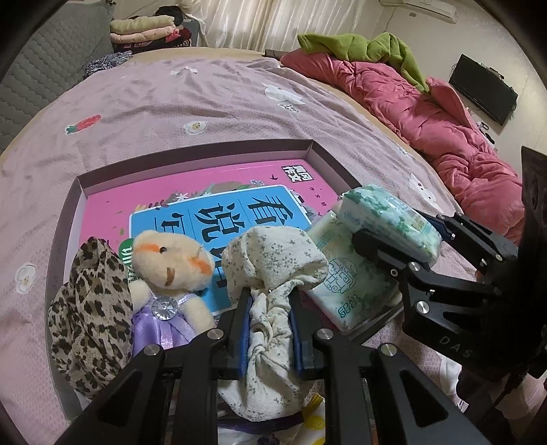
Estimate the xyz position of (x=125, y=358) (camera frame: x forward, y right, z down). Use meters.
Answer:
(0.070, -0.069, 0.056)

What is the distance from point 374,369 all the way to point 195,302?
10.3 cm

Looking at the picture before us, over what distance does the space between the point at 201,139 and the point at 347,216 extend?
0.22 metres

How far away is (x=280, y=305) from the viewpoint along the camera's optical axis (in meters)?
0.10

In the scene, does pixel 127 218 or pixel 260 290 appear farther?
pixel 127 218

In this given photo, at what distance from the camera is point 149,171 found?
0.19m

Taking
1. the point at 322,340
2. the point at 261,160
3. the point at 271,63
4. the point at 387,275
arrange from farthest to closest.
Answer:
the point at 271,63 → the point at 261,160 → the point at 387,275 → the point at 322,340

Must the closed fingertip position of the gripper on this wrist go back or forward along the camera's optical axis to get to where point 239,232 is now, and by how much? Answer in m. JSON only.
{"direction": "forward", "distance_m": 0.050}

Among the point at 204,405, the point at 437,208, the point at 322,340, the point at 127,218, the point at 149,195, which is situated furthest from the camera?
the point at 437,208

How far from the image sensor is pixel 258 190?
218 millimetres

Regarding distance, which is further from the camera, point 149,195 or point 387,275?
point 149,195

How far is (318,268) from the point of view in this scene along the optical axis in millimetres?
110

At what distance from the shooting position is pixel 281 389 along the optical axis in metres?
0.07

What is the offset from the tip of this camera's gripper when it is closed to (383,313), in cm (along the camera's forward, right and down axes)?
(0.5, 8.5, 2.1)

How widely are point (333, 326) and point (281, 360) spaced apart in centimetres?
7.2

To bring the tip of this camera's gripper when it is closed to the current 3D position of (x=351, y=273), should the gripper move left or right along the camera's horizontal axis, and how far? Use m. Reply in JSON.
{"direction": "right", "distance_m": 0.055}

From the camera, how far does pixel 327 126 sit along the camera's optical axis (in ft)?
1.13

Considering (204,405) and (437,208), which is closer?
(204,405)

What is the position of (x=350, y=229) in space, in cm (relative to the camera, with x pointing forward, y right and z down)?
(14.4, 5.7, -0.7)

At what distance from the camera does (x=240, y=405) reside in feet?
0.21

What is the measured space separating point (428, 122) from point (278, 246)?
80.2 cm

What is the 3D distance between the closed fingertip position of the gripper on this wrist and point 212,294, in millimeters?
43

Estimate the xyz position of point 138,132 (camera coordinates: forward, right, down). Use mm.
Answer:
(235, -195, -157)

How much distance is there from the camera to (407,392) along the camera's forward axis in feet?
0.15

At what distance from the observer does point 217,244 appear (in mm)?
168

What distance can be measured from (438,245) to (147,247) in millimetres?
188

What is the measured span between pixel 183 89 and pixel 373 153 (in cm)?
41.2
